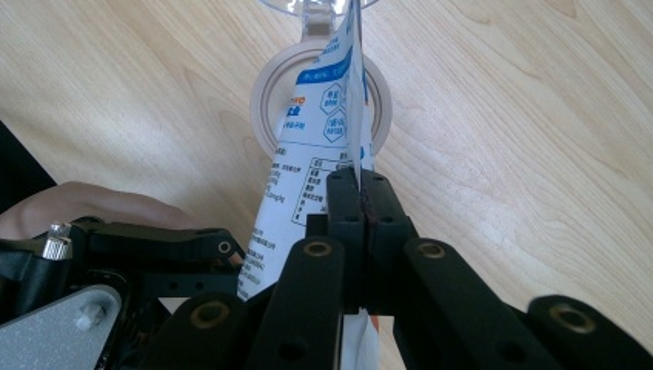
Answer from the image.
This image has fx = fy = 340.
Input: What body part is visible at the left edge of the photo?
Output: A person's hand
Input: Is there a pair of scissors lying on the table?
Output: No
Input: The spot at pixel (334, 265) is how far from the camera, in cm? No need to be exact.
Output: 7 centimetres.
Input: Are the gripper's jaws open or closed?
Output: Closed, pinching an item
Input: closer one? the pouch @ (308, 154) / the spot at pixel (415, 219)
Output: The pouch @ (308, 154).
